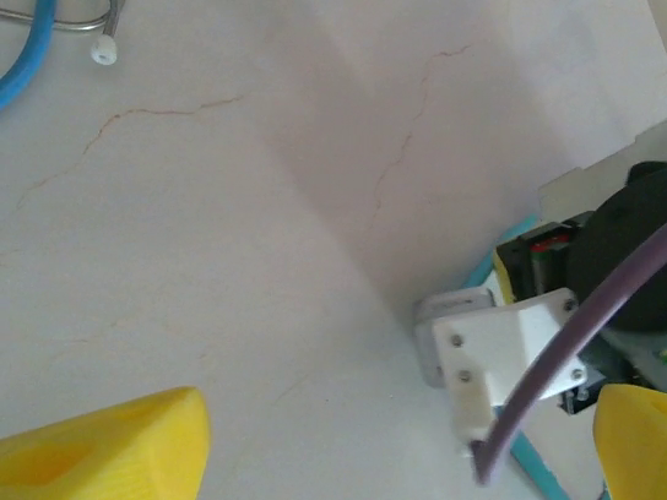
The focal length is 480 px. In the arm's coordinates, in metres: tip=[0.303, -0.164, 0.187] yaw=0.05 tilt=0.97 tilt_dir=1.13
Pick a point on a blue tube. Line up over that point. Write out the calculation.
Blue tube: pixel (26, 49)
Going straight down, the gripper lands at: (194, 416)
Error right in the image ≈ -0.099 m
Error up in the image ≈ 0.157 m
Image right, in the arm's axes = (cos(yaw), sin(yaw)) = (cos(0.05), sin(0.05)) = (0.999, 0.050)
Image up, in the arm's axes = (-sin(yaw), cos(yaw)) = (-0.050, 0.999)
Move = error right × image right + error up × image up = -0.099 × (0.999, 0.050) + 0.157 × (-0.050, 0.999) = (-0.107, 0.152) m
New position = tip + move = (0.303, -0.164) + (-0.107, 0.152) = (0.196, -0.012) m
Length of the move = √((-0.107)² + 0.152²) = 0.186 m
Already lined up (within 0.02 m)? 0.186 ≥ 0.02, so no
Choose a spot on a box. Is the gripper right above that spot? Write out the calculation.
Box: pixel (542, 478)
Going straight down, the gripper lands at: (194, 416)
Error right in the image ≈ 0.236 m
Error up in the image ≈ -0.042 m
Image right, in the arm's axes = (cos(yaw), sin(yaw)) = (cos(0.05), sin(0.05)) = (0.999, 0.050)
Image up, in the arm's axes = (-sin(yaw), cos(yaw)) = (-0.050, 0.999)
Move = error right × image right + error up × image up = 0.236 × (0.999, 0.050) + (-0.042) × (-0.050, 0.999) = (0.238, -0.030) m
New position = tip + move = (0.303, -0.164) + (0.238, -0.030) = (0.541, -0.194) m
Length of the move = √(0.238² + (-0.030)²) = 0.240 m
Lined up (within 0.02 m)? 0.240 ≥ 0.02, so no
